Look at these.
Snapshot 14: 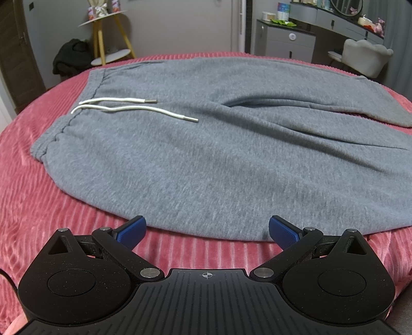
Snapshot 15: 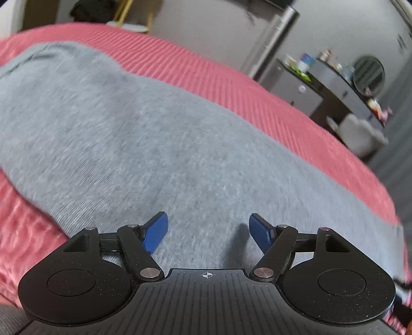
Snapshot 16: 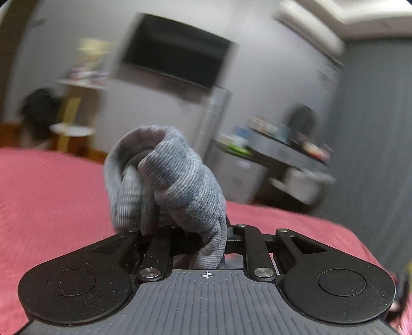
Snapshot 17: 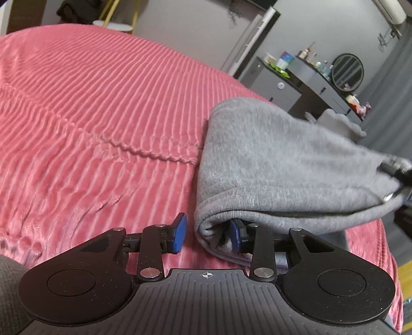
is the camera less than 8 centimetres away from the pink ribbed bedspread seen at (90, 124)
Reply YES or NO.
NO
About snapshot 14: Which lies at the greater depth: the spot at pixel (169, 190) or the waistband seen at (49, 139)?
The waistband seen at (49, 139)
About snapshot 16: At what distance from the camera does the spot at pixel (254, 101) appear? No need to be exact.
176 centimetres
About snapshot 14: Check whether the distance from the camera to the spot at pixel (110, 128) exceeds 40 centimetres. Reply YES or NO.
NO
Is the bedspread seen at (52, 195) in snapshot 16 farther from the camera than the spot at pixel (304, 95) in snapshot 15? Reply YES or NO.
NO
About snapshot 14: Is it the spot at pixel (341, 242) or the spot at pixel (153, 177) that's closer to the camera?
The spot at pixel (341, 242)
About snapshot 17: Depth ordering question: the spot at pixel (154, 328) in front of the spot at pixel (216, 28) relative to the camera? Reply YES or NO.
YES
